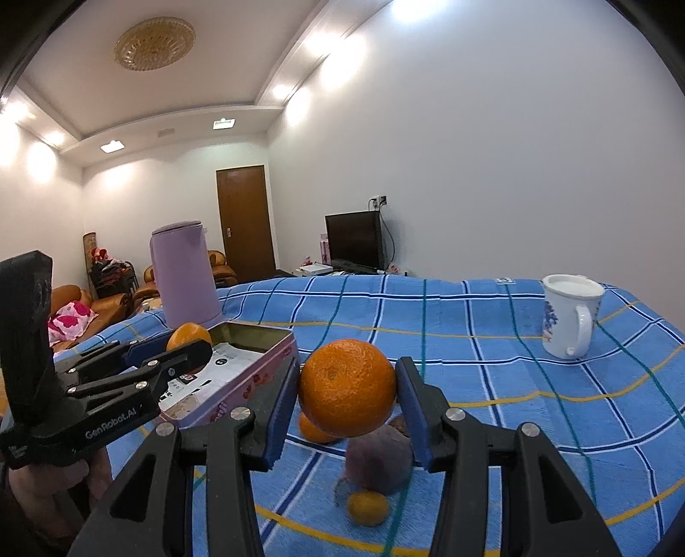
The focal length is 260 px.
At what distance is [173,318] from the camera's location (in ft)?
1.56

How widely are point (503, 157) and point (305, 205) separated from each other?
2535mm

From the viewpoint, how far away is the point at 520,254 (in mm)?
1115

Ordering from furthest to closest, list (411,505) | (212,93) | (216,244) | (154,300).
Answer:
(216,244), (212,93), (154,300), (411,505)

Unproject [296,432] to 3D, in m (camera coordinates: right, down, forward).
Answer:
(-0.047, 0.130, 0.223)

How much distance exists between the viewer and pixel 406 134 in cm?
153.4

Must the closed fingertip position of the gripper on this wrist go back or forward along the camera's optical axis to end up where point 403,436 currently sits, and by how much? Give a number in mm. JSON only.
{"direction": "forward", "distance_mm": 35}

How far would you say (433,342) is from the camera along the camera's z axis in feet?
1.19

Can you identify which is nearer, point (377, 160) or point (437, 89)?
point (437, 89)

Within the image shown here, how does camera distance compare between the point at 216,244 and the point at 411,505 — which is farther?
the point at 216,244

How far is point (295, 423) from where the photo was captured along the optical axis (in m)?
0.23

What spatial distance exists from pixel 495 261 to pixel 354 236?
1.18 m

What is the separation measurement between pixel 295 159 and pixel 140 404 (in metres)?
3.62

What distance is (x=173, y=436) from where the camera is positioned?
60 mm

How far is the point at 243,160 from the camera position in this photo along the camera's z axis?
3.95m

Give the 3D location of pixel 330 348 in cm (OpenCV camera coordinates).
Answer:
(-0.7, 2.5, 11.9)

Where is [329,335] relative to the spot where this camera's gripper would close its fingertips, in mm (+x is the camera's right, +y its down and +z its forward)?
(-28, 27, 287)

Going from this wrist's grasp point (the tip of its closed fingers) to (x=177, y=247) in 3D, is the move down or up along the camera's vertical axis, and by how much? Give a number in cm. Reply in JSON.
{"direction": "up", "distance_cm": 13.2}

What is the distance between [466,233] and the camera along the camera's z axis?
1.38 metres

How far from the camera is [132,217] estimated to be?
312.5 centimetres

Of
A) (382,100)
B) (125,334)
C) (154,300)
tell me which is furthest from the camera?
(154,300)

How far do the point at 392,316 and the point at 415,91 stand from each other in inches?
67.15

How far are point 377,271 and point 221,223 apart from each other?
3.27 metres

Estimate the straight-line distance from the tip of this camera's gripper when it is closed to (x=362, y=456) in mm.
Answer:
70

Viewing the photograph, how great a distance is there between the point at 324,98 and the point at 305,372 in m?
3.00

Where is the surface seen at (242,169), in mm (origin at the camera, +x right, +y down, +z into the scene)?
(-1803, -2198, 3979)
